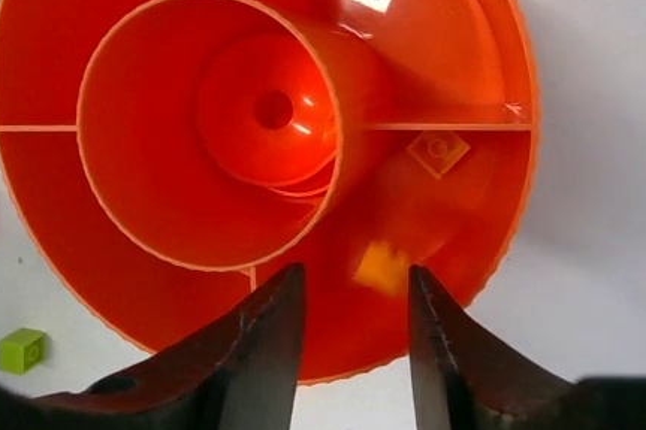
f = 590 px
If the green brick at (23, 347) gets towed away from the middle of the image, which side goes first, left or right?
left

Which half of the photo, left or right, would you crop off to keep the green brick at (23, 347)?
right

